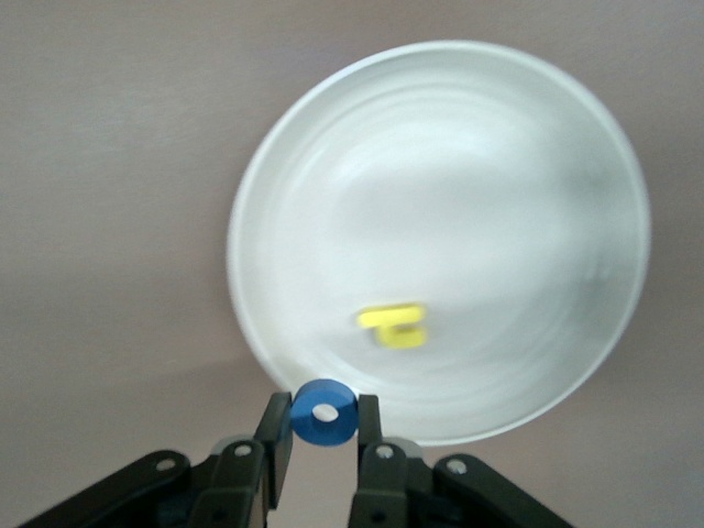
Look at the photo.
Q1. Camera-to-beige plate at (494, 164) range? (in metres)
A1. 0.212 metres

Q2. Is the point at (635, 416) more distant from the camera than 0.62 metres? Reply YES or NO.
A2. NO

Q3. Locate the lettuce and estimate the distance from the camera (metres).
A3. I can't see the lettuce here.

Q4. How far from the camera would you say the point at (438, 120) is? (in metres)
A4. 0.204 metres

